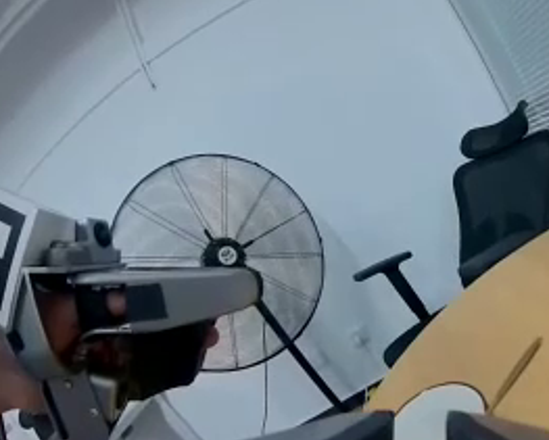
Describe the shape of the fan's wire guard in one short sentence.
The fan's wire guard is round.
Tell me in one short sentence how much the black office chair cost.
The photo can't show how much the chair cost.
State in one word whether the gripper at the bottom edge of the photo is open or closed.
Open
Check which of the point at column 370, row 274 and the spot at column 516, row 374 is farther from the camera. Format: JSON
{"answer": "point at column 370, row 274"}
